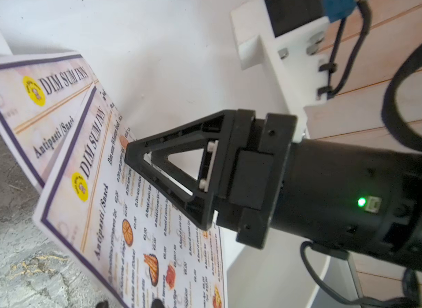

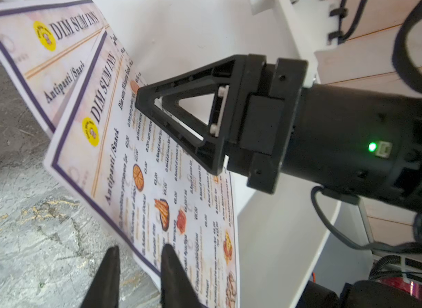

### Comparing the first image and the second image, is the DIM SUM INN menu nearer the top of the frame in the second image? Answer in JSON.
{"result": "yes"}

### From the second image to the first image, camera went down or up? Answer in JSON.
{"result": "up"}

